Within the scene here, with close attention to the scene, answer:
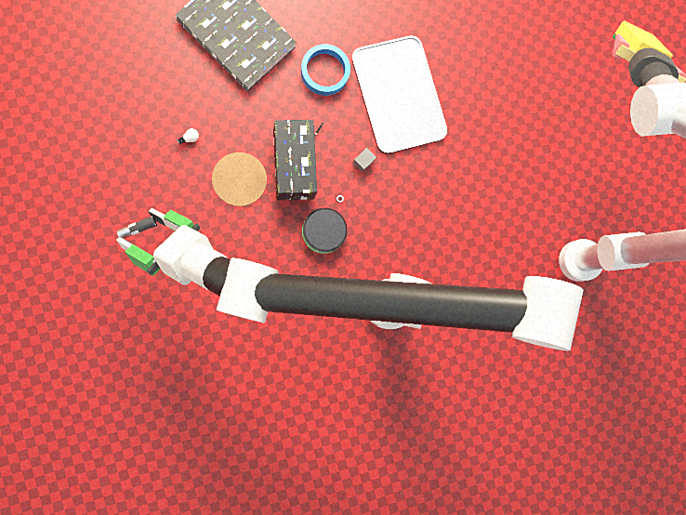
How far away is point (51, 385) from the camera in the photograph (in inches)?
51.10

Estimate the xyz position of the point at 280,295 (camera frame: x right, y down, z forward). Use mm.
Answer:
(-88, 53, 1005)

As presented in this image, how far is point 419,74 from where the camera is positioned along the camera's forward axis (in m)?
1.448

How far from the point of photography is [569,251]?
4.650 ft

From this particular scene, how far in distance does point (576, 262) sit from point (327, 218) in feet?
1.627

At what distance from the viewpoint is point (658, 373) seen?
145.3 cm

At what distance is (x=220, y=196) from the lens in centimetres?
136.9

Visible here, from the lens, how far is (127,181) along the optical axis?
1353 millimetres

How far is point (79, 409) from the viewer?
1.300m

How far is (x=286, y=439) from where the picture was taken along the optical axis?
134.3 cm

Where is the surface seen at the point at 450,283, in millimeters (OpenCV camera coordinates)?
(212, 50, 1415)

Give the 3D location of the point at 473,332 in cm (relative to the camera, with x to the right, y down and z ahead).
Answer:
(25.7, 14.7, 141.1)

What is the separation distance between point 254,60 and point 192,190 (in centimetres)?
27.7

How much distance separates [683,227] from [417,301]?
0.826 meters

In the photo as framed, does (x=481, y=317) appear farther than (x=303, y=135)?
No

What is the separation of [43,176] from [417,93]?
742mm

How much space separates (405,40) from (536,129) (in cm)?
32.4

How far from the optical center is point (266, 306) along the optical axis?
1.020m

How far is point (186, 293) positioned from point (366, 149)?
44.3 cm
